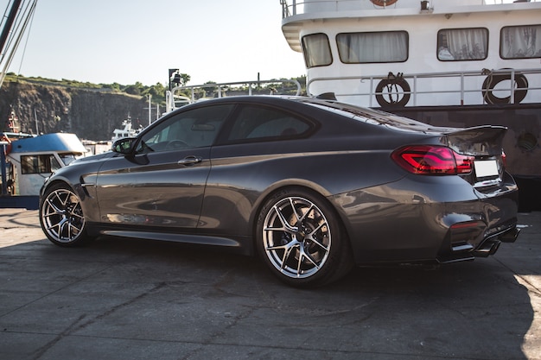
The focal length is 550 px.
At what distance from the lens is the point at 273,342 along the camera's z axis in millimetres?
2949

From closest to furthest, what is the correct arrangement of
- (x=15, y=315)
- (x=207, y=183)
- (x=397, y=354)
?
(x=397, y=354)
(x=15, y=315)
(x=207, y=183)

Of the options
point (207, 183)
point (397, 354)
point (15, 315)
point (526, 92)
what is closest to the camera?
point (397, 354)

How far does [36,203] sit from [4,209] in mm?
658

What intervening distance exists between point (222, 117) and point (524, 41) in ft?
34.3

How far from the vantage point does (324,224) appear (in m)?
3.88

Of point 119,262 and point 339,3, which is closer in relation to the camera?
point 119,262

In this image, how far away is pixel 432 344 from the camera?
2.91 m

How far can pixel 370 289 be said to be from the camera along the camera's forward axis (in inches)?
157

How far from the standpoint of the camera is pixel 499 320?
10.8ft

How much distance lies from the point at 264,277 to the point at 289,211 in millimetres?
651

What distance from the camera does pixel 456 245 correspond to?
11.7 feet

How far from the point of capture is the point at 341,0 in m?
12.9

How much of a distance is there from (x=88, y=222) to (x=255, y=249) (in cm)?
198

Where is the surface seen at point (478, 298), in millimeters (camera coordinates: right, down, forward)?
(1419, 808, 3764)

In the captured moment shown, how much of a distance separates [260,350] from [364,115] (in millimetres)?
2150

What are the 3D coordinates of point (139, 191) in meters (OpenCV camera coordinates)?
(-1.16, 0.10, 4.88)

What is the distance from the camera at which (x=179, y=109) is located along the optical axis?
4.93m

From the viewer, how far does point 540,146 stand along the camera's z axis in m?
9.78

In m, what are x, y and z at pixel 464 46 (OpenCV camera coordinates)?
(4.46, -3.08, 12.67)

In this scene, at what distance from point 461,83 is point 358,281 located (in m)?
7.45

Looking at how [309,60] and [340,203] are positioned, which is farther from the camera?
[309,60]

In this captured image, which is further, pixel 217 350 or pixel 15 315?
pixel 15 315
